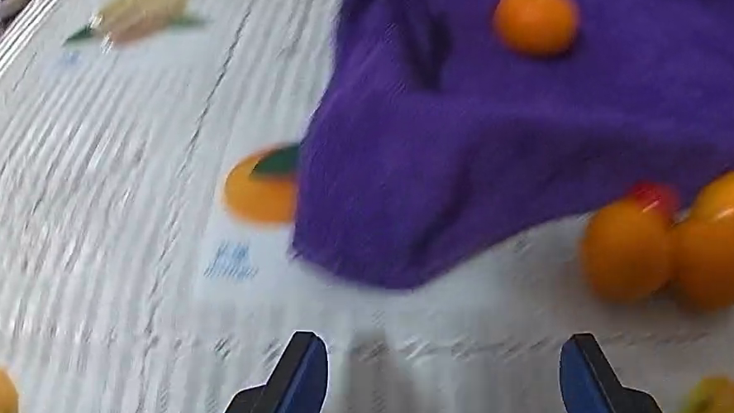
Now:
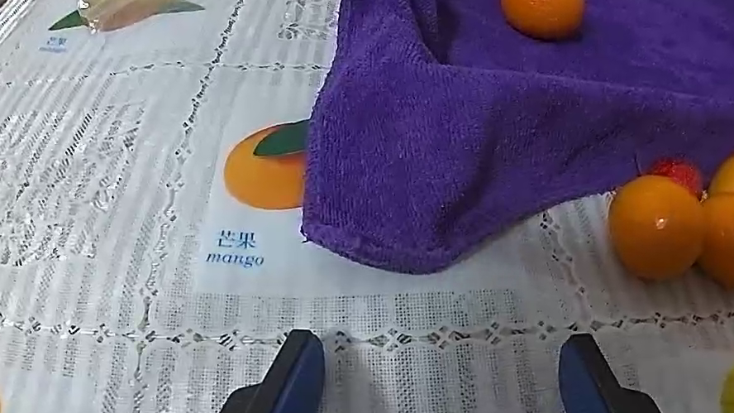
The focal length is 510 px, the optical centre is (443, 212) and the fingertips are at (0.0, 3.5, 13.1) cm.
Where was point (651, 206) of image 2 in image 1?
[623, 231]
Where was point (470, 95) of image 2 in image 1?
[448, 126]
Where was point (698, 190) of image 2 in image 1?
[674, 214]
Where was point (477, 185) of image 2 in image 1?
[455, 208]
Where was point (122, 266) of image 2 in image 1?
[130, 276]
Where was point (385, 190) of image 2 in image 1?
[369, 212]
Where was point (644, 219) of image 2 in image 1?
[615, 244]
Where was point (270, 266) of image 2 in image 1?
[263, 280]
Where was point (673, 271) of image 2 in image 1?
[642, 293]
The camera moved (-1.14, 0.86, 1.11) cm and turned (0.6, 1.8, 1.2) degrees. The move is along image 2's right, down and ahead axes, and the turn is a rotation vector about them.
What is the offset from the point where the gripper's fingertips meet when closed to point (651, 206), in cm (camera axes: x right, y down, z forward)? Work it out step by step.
Match in image 1: (623, 231)
Lens distortion: too large to triangulate
Depth by eye ≈ 14.2 cm
Right of the camera ≈ 6.2 cm
Down from the camera ≈ -0.2 cm
Offset = (right, down, depth) - fingertips = (6.2, -0.2, 14.2) - (0.0, 3.5, 13.1) = (6.2, -3.7, 1.1) cm
Between the fingers? no
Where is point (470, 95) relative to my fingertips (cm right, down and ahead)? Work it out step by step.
Match in image 1: (448, 126)
Lens distortion: small
Without the rotation = (448, 126) rotated by (-0.6, -1.8, -1.2) degrees = (430, 132)
Disparity in x = 430 - 470 = -40 px
Pixels from centre = 430 - 443 = -13 px
Depth = (focal length * move right - pixels from centre * move ahead) / disparity = (510 * (-1.14) - (-13) * 1.11) / (-40) = (-581.4 - (-14.43)) / (-40) = -566.97 / (-40) = 14.2 cm
Right of the camera = (x - centre x) * depth / focal length = (470 - 443) * 14.2 / 510 = 0.8 cm
Down from the camera = (y - centre y) * depth / focal length = (95 - 212) * 14.2 / 510 = -3.3 cm
Offset = (right, down, depth) - fingertips = (0.8, -3.3, 14.2) - (0.0, 3.5, 13.1) = (0.8, -6.8, 1.1) cm
Between the fingers? no
